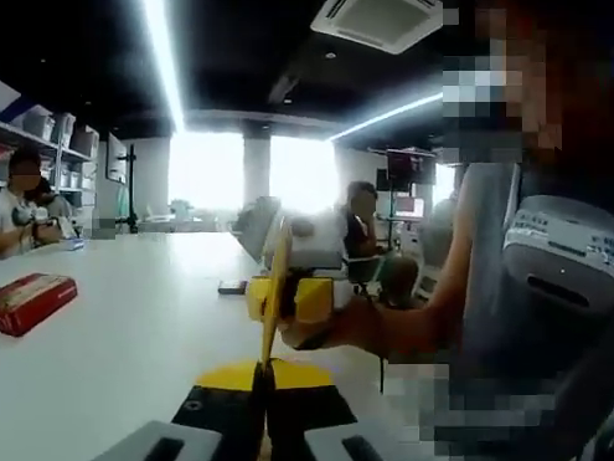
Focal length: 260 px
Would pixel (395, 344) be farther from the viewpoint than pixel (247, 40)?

No.

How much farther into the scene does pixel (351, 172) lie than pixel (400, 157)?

106.0 inches.

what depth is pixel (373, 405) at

8.8 inches.

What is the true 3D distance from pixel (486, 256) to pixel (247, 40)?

123.2 inches.

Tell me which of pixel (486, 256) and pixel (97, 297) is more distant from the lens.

Pixel (97, 297).

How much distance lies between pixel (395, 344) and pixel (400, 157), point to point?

104.4 inches.

